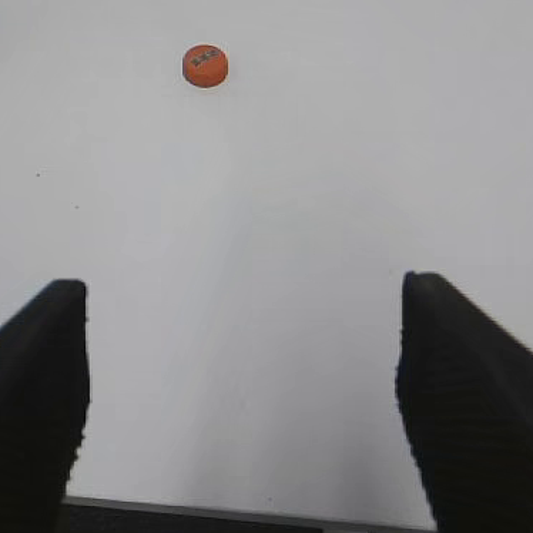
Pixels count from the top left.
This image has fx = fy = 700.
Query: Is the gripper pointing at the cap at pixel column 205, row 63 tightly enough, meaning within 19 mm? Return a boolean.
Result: false
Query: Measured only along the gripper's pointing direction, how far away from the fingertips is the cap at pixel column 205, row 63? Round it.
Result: Still 34 cm.
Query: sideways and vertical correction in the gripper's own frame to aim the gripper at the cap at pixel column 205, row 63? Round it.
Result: It's 2 cm left and 4 cm down in the gripper's frame.
